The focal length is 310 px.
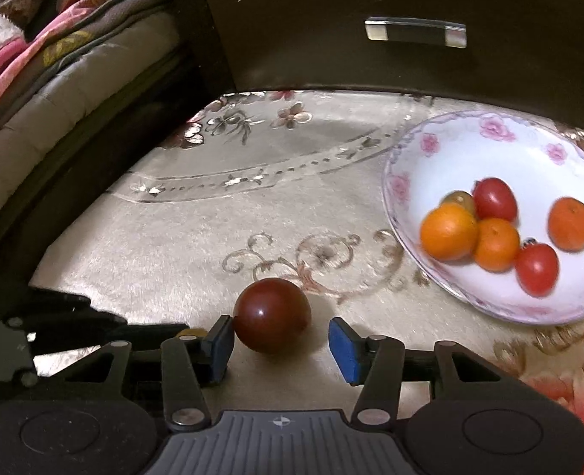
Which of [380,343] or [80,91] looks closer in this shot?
[380,343]

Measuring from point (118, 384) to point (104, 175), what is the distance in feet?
0.98

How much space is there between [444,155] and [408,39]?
11.1 centimetres

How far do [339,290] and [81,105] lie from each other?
30.0 centimetres

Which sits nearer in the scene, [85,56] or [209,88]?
[85,56]

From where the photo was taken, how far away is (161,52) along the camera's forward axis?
0.33 m

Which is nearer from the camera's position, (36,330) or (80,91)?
(36,330)

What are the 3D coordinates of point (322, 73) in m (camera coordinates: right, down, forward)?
(0.033, -0.173, 0.302)

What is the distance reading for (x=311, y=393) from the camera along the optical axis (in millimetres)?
150

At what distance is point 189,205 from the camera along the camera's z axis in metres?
0.26

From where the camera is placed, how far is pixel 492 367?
66mm

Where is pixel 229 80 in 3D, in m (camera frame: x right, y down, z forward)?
(-0.077, -0.197, 0.356)

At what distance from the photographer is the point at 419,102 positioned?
266 millimetres

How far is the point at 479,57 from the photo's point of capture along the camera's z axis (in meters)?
0.21

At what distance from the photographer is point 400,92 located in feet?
0.92

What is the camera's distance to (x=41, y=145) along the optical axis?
0.22 metres

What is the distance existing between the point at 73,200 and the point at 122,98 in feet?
0.43
